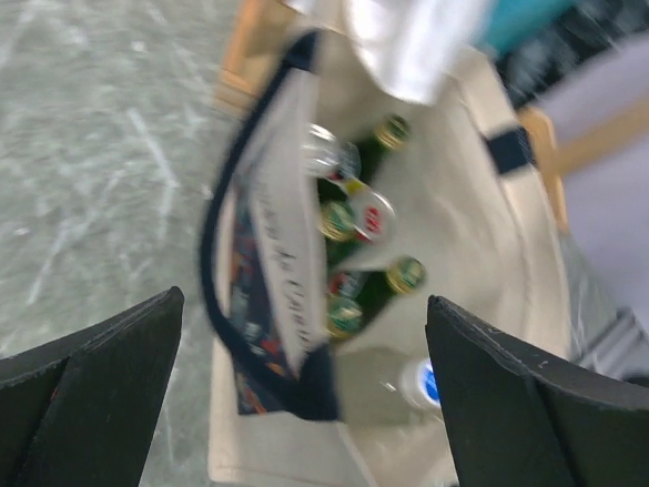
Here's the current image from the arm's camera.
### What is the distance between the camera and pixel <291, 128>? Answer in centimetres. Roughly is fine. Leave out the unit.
26

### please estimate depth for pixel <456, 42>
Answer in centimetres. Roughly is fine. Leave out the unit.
27

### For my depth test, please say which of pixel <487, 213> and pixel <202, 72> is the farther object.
pixel <202, 72>

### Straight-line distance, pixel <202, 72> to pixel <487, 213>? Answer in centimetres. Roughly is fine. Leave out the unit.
38

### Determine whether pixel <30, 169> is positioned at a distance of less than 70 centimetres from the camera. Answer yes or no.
Yes.

